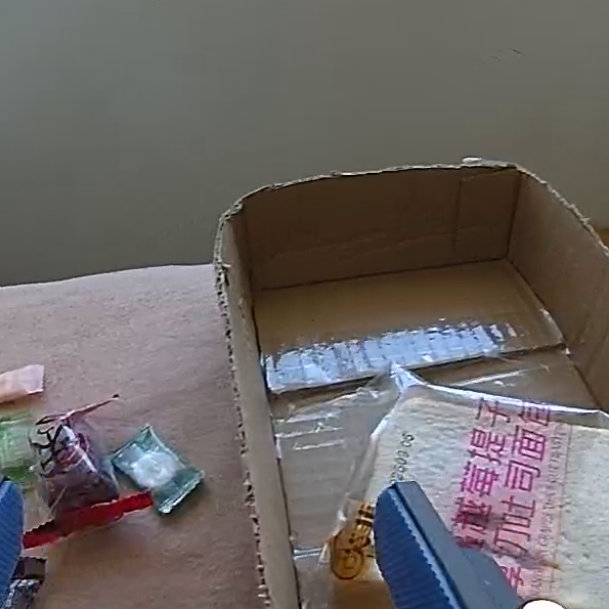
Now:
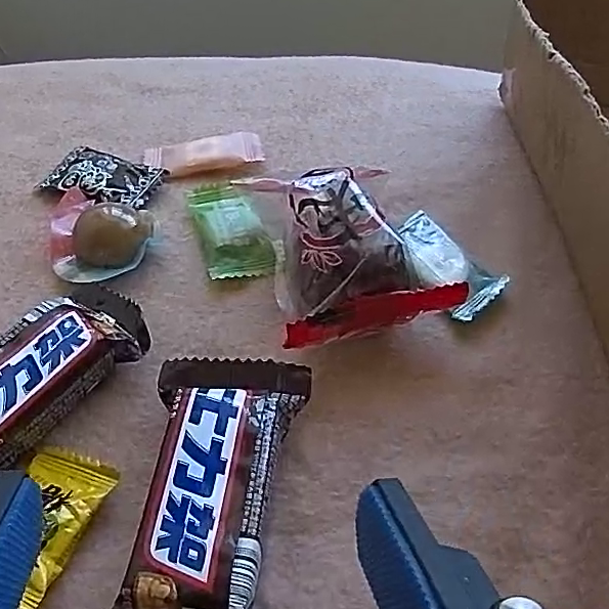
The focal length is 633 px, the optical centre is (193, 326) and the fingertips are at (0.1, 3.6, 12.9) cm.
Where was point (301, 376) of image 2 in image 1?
[39, 565]
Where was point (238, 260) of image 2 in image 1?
[16, 478]
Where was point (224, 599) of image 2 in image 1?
out of view
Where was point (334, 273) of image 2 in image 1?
[53, 496]
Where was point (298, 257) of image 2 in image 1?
[39, 481]
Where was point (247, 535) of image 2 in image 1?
out of view
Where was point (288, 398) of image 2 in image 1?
[25, 582]
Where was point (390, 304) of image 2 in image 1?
[94, 513]
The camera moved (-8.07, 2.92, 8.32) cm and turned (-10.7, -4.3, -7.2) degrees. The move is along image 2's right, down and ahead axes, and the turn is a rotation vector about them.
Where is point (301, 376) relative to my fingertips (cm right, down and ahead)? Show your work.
Match in image 1: (39, 565)
Lens distortion: too large to triangulate
Depth by eye ~ 16.7 cm
Right of the camera = (x - centre x) * depth / focal length = (301 - 193) * 16.7 / 633 = 2.8 cm
Down from the camera = (y - centre y) * depth / focal length = (376 - 326) * 16.7 / 633 = 1.3 cm
From the fingertips = (right, down, depth) - fingertips = (2.8, 1.3, 16.7) - (0.1, 3.6, 12.9) = (2.7, -2.3, 3.8) cm
Would the fingertips close on that exact spot? no
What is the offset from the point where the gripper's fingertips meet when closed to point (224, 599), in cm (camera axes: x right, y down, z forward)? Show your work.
Match in image 1: out of view, so can't triangulate
Depth by eye ~ 12.1 cm
Right of the camera ~ 0.6 cm
Down from the camera ~ 5.6 cm
From the fingertips = (right, down, depth) - fingertips = (0.6, 5.6, 12.1) - (0.1, 3.6, 12.9) = (0.5, 2.0, -0.8) cm
Would the fingertips close on that exact spot? maybe
